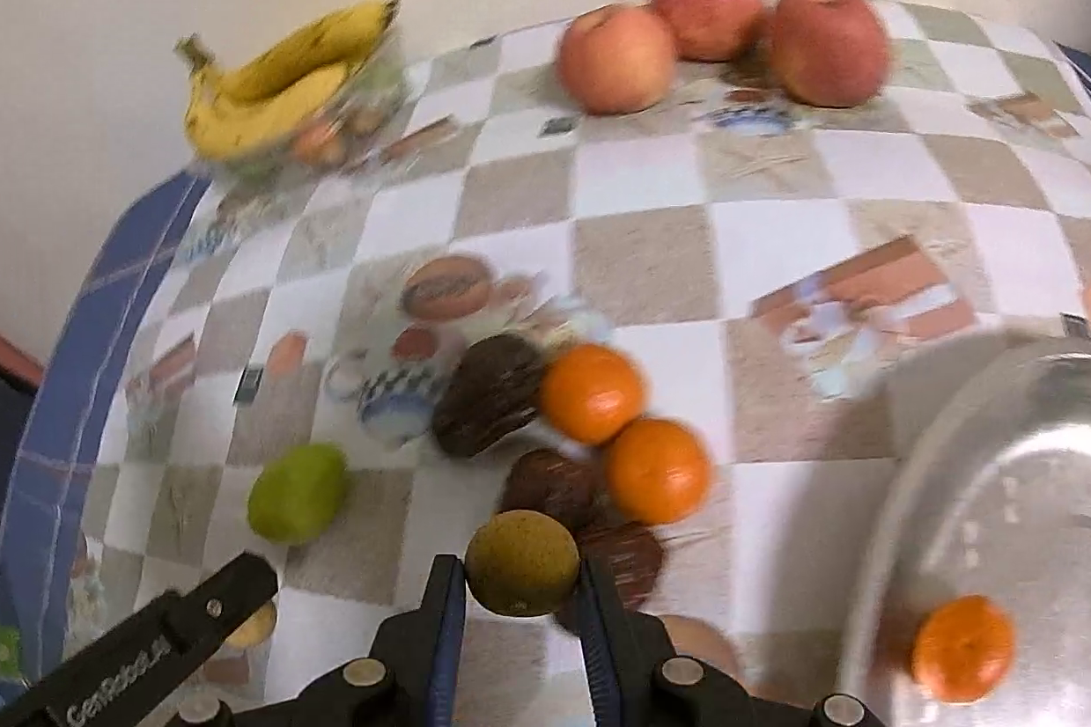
will need to grip the orange at pixel (656, 460), how wide is it
Give it in cm.
~3.5 centimetres
Which is closer to where the photo was taken from, the orange at pixel (656, 460) or the brown speckled fruit at pixel (524, 560)?
the brown speckled fruit
